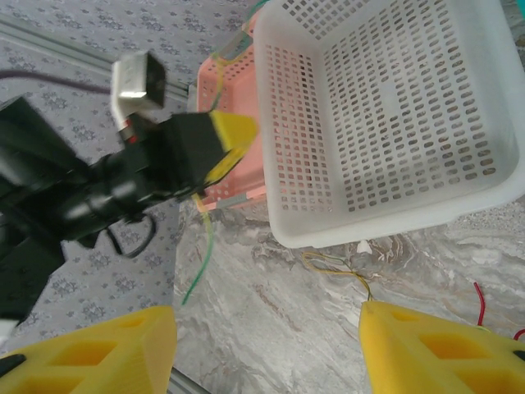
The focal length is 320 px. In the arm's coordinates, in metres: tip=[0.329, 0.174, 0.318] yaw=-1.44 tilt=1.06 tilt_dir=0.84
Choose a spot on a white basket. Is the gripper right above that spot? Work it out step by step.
White basket: at (392, 100)
Going straight down, the gripper lands at: (523, 292)
Error right in the image ≈ -0.083 m
Error up in the image ≈ 0.229 m
Image right, in the arm's axes = (cos(yaw), sin(yaw)) = (cos(-1.44), sin(-1.44)) = (0.130, -0.991)
Image up, in the arm's axes = (-sin(yaw), cos(yaw)) = (0.991, 0.130)
Move = error right × image right + error up × image up = -0.083 × (0.130, -0.991) + 0.229 × (0.991, 0.130) = (0.216, 0.112) m
Target = tip + move = (0.329, 0.174) + (0.216, 0.112) = (0.545, 0.286) m
Distance to move = √(0.216² + 0.112²) = 0.243 m
Lined up (within 0.02 m)? 0.243 ≥ 0.02, so no
